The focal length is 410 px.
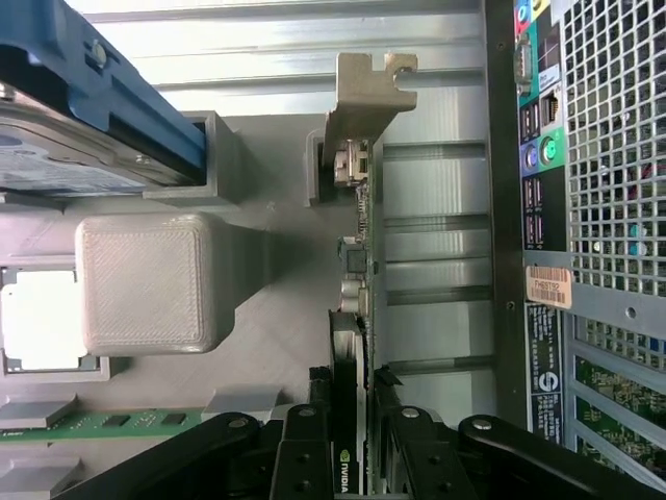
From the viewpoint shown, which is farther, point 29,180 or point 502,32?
point 502,32

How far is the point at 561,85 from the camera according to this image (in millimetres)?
170

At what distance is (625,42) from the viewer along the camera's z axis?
13.5cm

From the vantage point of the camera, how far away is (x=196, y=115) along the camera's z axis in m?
0.18

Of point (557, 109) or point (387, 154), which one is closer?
point (557, 109)

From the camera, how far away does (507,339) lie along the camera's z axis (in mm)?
214

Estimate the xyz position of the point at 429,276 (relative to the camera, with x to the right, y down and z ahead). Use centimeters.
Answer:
(5.4, 1.2, 22.7)

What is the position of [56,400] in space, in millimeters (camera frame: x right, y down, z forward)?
(-148, 78, 217)

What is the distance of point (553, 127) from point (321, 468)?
0.559 feet

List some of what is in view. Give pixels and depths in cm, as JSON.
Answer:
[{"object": "gpu", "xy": [359, 302], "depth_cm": 14.7}]

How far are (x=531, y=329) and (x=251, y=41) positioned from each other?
0.706 ft

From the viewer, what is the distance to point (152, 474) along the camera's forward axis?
0.258 ft

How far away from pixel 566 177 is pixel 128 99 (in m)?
0.17

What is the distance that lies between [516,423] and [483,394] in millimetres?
22

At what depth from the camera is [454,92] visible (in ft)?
0.73

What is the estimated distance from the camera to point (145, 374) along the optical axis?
220mm

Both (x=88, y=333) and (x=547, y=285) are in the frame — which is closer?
(x=88, y=333)

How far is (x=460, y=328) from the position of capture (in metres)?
0.23
